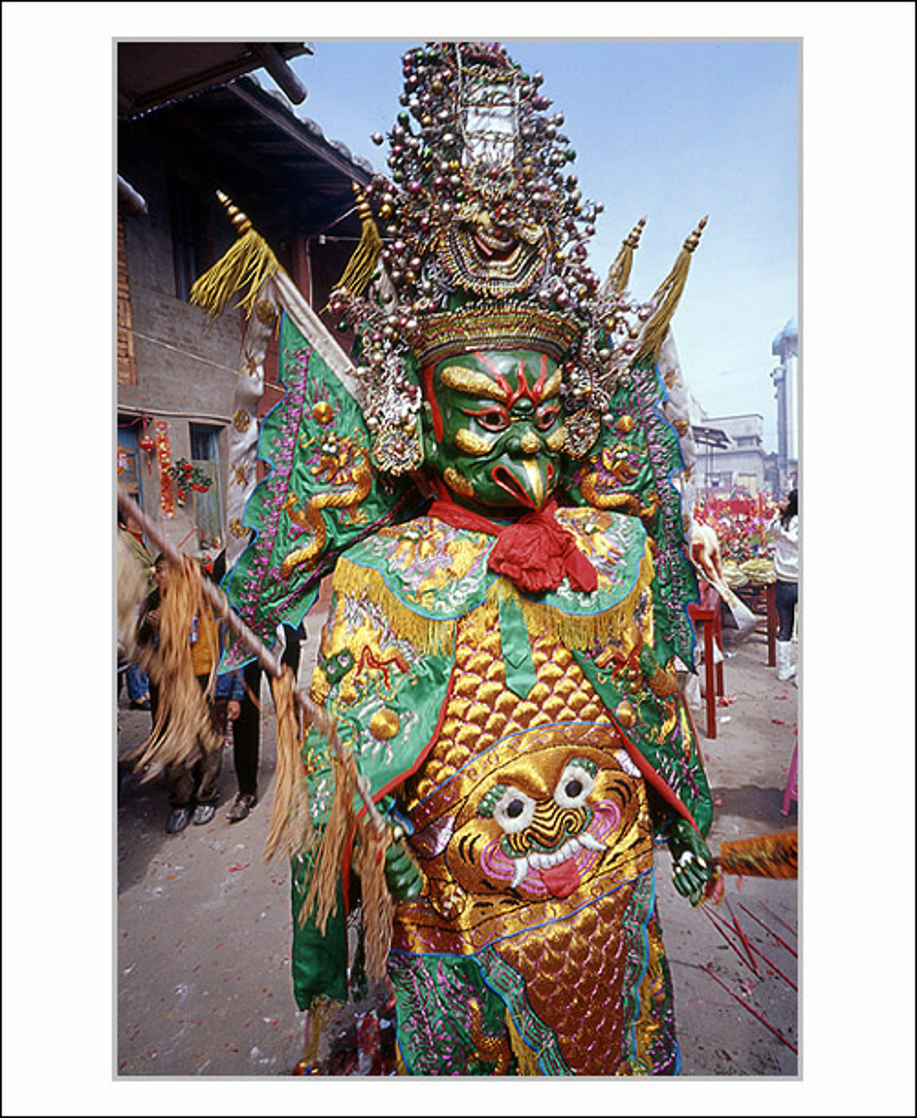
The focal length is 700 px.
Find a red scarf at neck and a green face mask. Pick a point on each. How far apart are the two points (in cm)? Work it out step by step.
Red scarf at neck: at (527, 547), depth ≈ 155.5 cm
Green face mask: at (496, 429), depth ≈ 153.7 cm
Difference in the image plane ≈ 26.7 cm
Depth difference = 155.5 − 153.7 = 1.8 cm
Total distance = √(difference in the image plane² + depth difference²) = √(26.7² + 1.8²) = 26.8 cm
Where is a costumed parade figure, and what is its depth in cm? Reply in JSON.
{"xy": [483, 600], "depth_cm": 159.2}
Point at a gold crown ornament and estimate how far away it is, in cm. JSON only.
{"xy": [485, 252], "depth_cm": 152.2}
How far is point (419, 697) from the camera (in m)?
1.561
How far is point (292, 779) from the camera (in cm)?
158.7
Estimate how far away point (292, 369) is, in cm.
169.1
